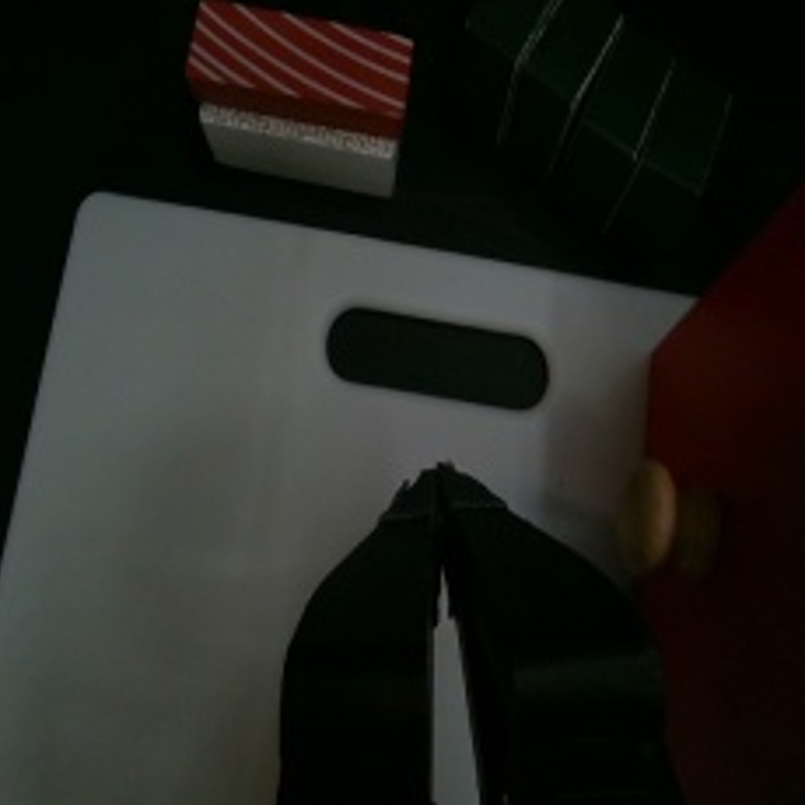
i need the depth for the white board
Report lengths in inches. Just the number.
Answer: 7.9
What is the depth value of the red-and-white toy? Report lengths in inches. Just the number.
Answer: 8.0
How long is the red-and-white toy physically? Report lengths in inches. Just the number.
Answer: 3.2
